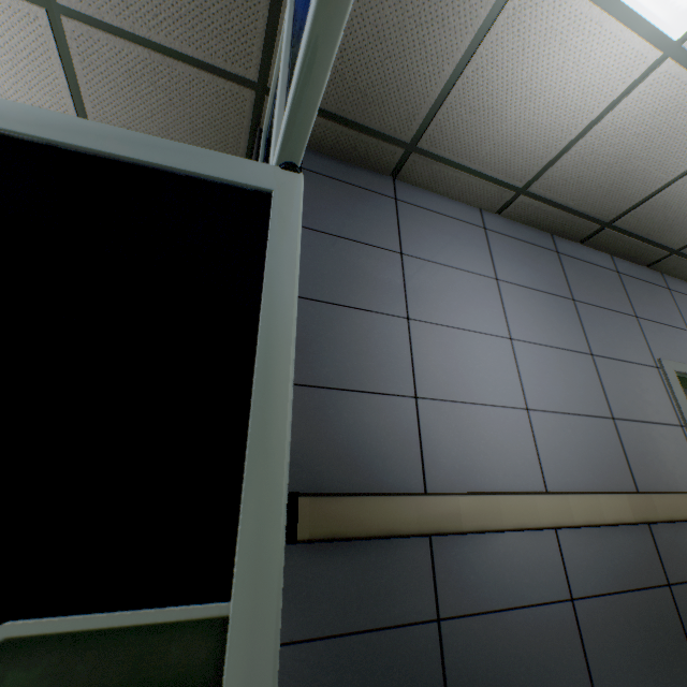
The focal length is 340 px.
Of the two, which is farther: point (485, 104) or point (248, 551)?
point (485, 104)

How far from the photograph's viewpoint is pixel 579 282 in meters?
2.97

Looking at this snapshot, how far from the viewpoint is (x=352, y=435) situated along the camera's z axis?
5.41ft

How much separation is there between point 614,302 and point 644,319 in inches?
15.0

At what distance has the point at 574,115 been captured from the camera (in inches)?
84.5

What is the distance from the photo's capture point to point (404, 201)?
2.50m

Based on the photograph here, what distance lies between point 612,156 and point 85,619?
3421 mm

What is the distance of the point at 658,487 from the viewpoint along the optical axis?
232 cm

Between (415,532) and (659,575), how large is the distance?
67.3 inches

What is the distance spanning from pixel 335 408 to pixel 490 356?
1.14 m

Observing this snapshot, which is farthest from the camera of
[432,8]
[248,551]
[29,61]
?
[29,61]

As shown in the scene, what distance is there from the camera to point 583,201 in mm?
2773

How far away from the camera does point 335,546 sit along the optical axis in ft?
4.69

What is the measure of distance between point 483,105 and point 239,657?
2679 mm

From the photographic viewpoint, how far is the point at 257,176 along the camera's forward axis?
94 centimetres

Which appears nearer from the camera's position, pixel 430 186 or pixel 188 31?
pixel 188 31

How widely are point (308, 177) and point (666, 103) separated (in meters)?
2.22

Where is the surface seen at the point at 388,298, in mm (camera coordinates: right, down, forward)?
(269, -269, 2072)

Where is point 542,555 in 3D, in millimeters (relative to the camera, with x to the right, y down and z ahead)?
(1034, 1101, 1783)

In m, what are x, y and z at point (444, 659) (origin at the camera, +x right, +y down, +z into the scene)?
(0.42, 1.30, 1.42)

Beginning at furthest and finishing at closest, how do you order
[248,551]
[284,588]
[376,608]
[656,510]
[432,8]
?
[656,510] > [432,8] > [376,608] > [284,588] > [248,551]

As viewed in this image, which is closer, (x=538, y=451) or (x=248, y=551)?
(x=248, y=551)

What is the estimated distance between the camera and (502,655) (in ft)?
4.96
